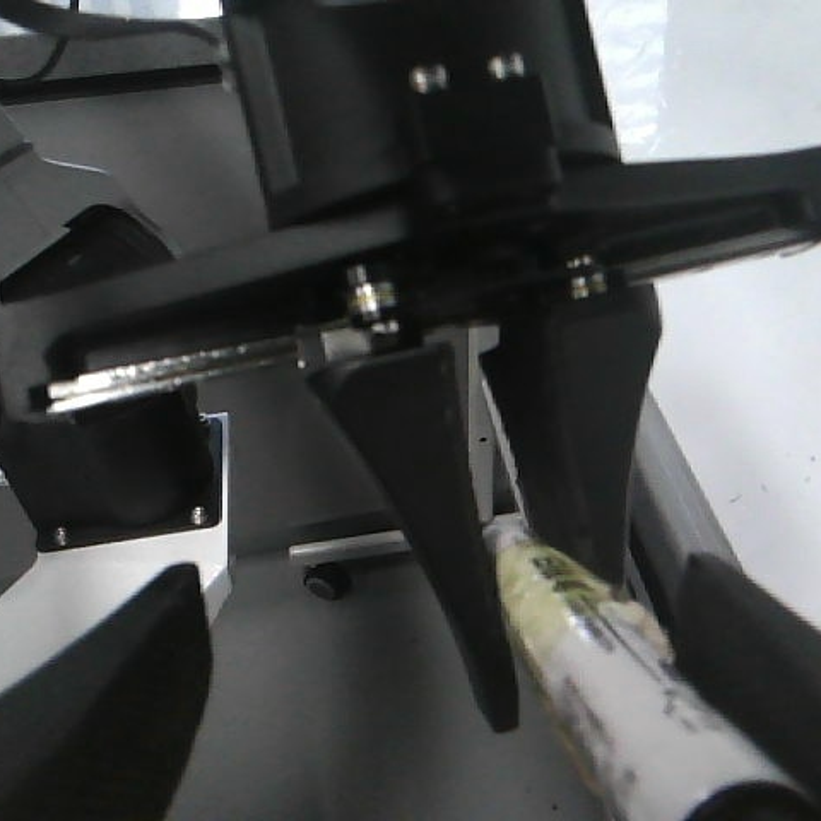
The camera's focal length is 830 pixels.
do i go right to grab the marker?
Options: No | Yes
Yes
